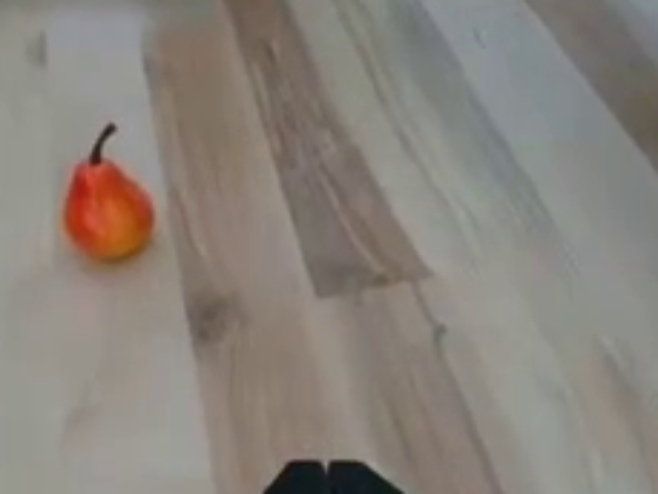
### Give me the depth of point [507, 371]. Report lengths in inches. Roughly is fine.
About 11 inches.

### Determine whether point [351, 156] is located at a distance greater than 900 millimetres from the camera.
No.

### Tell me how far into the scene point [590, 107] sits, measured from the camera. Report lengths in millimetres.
About 377 millimetres.

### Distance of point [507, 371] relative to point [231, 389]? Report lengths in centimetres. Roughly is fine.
About 8 centimetres.

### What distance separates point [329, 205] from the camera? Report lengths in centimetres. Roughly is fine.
About 34 centimetres.

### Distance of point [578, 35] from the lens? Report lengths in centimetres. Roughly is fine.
About 41 centimetres.

